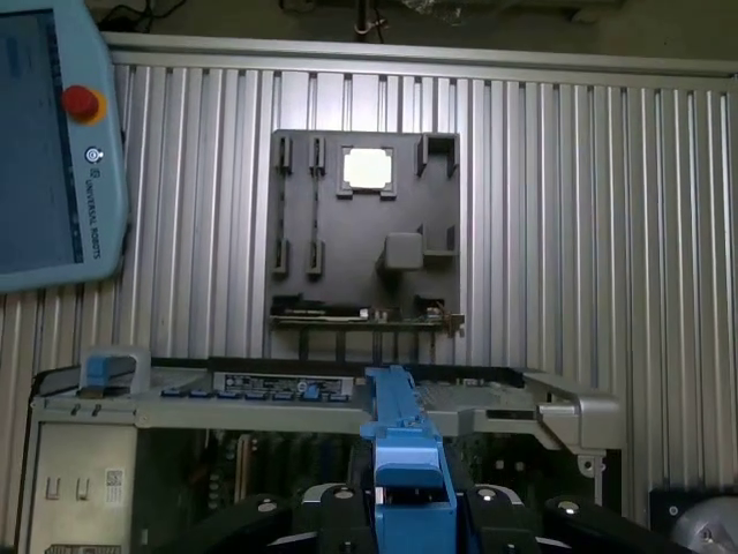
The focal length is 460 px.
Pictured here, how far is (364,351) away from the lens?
48.1 cm

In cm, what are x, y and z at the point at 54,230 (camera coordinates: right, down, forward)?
(-31.6, -5.2, 45.2)

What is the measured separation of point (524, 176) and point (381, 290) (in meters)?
0.207

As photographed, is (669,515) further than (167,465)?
Yes

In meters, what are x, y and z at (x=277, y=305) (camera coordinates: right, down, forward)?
(-0.083, 0.021, 0.414)

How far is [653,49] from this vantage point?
1427 mm

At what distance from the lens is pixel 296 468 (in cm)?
45.6

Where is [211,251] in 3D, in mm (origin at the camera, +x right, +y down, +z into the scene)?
(-166, -33, 482)

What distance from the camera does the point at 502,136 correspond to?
0.506m

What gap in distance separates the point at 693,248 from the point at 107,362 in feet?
1.944

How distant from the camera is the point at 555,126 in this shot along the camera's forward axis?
0.512 metres

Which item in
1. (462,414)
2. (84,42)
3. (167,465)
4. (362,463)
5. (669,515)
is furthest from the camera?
(669,515)

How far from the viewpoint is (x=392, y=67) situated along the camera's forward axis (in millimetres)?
506

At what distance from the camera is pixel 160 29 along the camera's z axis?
133.8 cm

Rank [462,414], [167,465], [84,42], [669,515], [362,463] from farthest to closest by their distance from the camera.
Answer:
[669,515]
[84,42]
[167,465]
[462,414]
[362,463]

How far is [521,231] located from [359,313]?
21.7cm

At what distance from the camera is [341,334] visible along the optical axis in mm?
482

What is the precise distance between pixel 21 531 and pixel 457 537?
34.5 centimetres

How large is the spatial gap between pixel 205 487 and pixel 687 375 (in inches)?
20.52

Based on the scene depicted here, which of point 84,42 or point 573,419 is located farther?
point 84,42

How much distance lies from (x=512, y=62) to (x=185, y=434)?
51.8 cm

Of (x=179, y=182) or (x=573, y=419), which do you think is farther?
(x=179, y=182)

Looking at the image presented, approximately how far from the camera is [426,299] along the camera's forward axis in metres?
0.450
